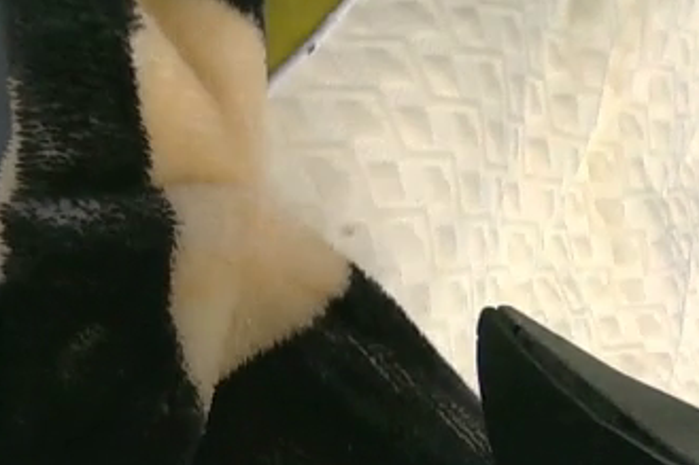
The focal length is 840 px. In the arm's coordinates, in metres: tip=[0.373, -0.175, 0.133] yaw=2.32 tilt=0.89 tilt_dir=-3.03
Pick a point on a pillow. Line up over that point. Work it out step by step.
Pillow: pixel (606, 113)
Where the gripper would land: (240, 315)
Offset right in the picture ≈ 0.155 m
Offset up in the picture ≈ 0.028 m
Picture right, in the arm's axes = (cos(yaw), sin(yaw)) = (cos(2.32), sin(2.32)) = (-0.681, 0.732)
Picture up, in the arm's axes = (-sin(yaw), cos(yaw)) = (-0.732, -0.681)
Move = offset right × picture right + offset up × picture up = 0.155 × (-0.681, 0.732) + 0.028 × (-0.732, -0.681) = (-0.126, 0.094) m
Goal = tip + move = (0.373, -0.175) + (-0.126, 0.094) = (0.247, -0.081) m
Length of the move = √((-0.126)² + 0.094²) = 0.157 m
Lined up before the move (within 0.02 m)? 0.157 ≥ 0.02, so no
